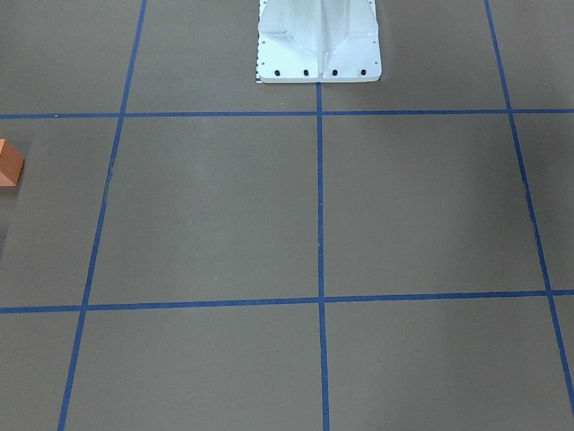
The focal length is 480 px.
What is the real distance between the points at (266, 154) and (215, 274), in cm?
26.1
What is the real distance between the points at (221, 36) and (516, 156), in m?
0.68
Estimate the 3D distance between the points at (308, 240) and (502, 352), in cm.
38.6
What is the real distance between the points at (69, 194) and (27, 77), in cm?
30.8
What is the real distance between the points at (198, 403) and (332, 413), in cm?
20.8
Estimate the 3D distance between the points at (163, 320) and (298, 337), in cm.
22.8
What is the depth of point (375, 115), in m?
1.00
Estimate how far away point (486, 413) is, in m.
0.77
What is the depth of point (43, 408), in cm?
74.2
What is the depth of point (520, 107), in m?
1.02
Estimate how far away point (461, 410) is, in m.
0.77
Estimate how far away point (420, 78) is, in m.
1.05
